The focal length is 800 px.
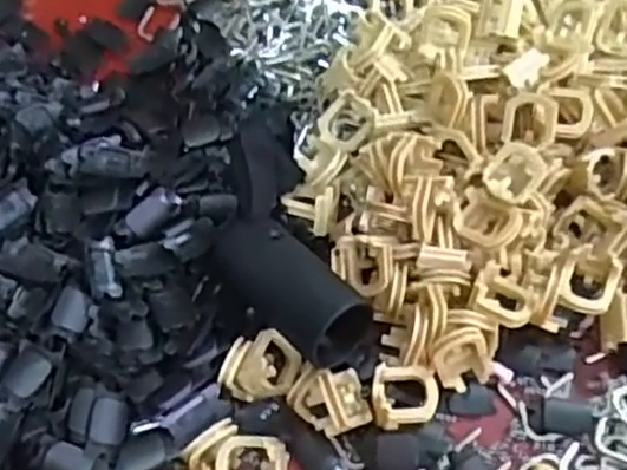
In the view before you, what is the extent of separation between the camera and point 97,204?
0.31 metres

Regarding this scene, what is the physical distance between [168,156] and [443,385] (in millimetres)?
144

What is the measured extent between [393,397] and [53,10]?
252 mm

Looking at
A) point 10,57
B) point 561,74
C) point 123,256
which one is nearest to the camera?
point 123,256

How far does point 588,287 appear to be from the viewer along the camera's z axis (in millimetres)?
324

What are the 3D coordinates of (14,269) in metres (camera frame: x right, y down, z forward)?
(-0.110, 0.013, 0.296)

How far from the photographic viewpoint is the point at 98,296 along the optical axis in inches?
11.80

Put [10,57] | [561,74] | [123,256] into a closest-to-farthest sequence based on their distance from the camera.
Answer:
[123,256] → [561,74] → [10,57]

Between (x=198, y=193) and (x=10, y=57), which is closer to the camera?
(x=198, y=193)

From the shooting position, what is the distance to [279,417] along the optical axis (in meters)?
0.31

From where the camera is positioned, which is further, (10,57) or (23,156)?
(10,57)

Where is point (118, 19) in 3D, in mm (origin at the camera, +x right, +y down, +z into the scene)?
(-95, -106, 393)

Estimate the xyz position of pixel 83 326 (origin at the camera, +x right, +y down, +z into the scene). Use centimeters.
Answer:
(-8.6, 3.4, 29.8)

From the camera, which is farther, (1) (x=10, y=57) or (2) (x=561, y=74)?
(1) (x=10, y=57)

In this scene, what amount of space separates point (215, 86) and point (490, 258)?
0.14m

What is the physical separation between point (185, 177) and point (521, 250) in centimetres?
14.0

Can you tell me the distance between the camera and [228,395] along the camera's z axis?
299 millimetres

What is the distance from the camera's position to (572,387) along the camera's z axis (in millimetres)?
319

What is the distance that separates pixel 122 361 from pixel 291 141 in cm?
12.8

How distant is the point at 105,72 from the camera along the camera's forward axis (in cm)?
37.6

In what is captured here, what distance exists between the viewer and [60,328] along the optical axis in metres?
0.30

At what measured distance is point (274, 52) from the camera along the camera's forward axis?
370 millimetres

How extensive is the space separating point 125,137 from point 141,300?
71mm
